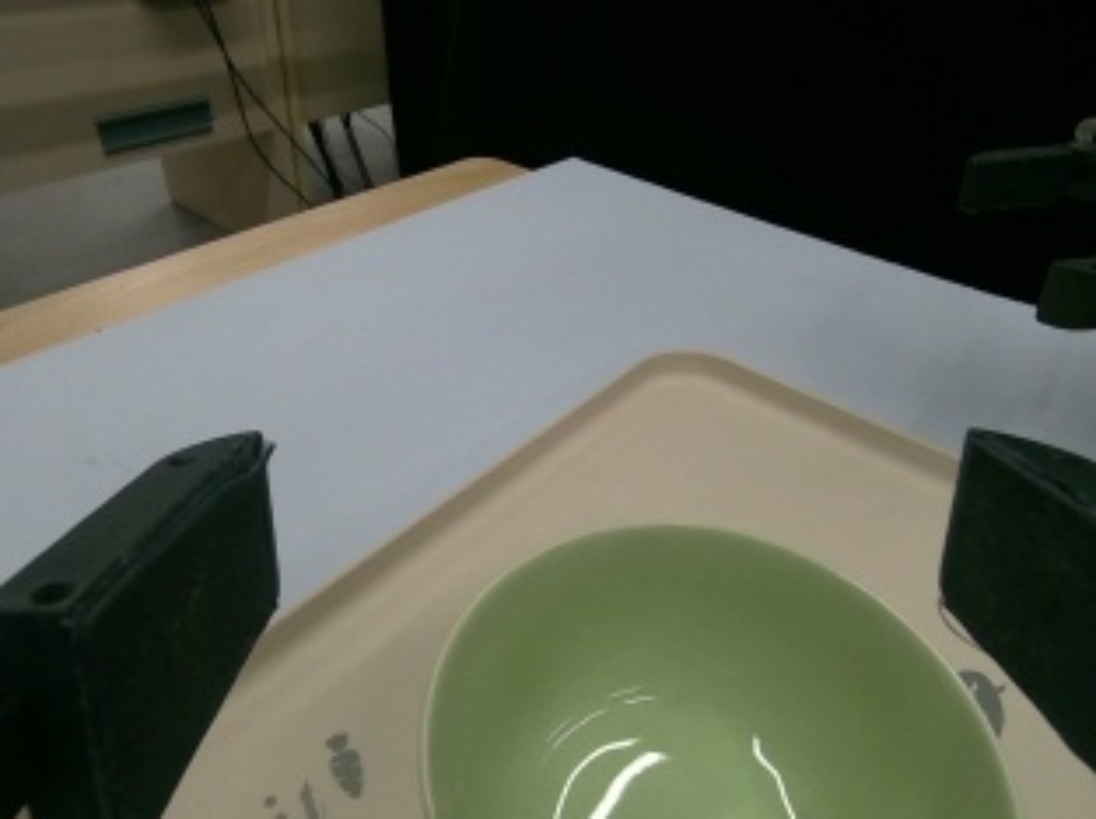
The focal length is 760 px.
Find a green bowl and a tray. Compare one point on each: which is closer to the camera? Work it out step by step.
Green bowl: pixel (688, 691), depth ≈ 21.6 cm
Tray: pixel (702, 446), depth ≈ 33.6 cm
Depths: 21.6 < 33.6
Closer: green bowl
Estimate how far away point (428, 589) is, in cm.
26.4
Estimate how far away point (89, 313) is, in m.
0.434
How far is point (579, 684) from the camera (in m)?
0.212
